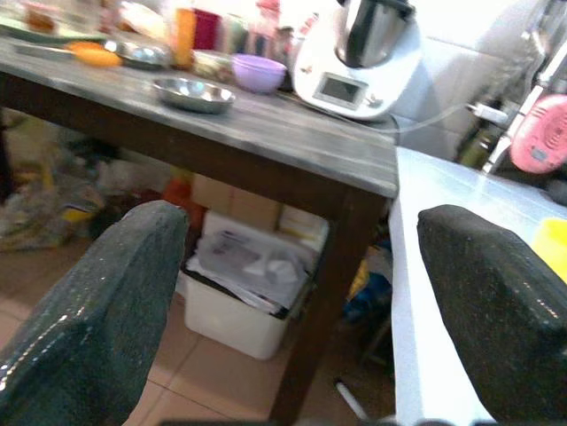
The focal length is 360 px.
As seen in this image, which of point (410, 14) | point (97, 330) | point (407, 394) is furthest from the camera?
point (410, 14)

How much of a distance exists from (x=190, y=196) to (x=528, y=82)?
37.81 inches

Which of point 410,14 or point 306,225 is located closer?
point 410,14

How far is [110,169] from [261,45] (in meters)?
0.677

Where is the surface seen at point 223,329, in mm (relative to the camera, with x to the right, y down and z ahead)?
(-170, 343, 1003)

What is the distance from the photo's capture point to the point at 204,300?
0.975 m

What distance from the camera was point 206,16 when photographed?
110.1 centimetres

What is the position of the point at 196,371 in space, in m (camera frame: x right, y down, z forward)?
(-0.234, 0.436, 0.948)

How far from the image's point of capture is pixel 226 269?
0.951 m

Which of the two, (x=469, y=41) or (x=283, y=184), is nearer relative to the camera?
(x=283, y=184)

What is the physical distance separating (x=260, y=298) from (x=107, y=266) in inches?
34.20

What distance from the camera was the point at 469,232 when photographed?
0.080 m

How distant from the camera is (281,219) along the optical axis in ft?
3.719

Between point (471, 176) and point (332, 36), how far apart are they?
0.500 m

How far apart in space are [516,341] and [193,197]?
1.165 metres

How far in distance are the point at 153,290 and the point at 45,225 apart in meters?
1.343

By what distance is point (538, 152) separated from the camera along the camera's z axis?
69.4 cm

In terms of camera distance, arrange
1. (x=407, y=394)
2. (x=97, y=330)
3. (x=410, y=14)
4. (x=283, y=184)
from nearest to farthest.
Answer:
(x=97, y=330), (x=407, y=394), (x=283, y=184), (x=410, y=14)

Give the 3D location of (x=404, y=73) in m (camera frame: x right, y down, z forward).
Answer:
(0.293, -0.325, 0.875)

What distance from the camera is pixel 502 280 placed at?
66 millimetres

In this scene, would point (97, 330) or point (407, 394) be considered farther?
point (407, 394)

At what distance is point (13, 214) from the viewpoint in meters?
1.190

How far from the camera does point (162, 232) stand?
82 mm
